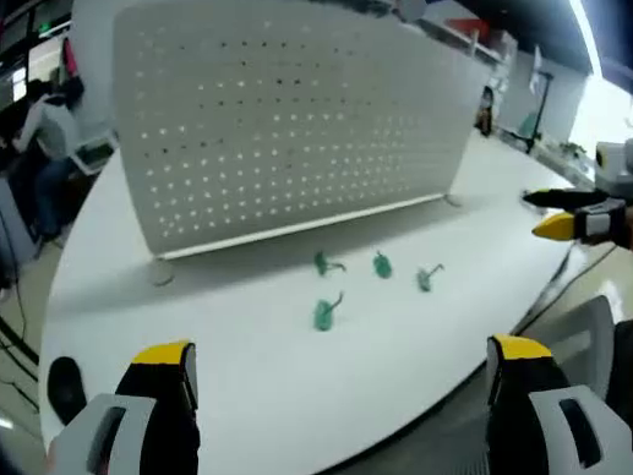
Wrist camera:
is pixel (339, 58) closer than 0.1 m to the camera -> No.
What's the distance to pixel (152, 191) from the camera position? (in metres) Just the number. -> 0.306
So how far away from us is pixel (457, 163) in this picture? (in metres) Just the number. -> 0.584
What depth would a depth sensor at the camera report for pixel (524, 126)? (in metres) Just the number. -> 1.439
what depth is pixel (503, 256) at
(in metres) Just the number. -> 0.460
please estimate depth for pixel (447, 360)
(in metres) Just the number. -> 0.285
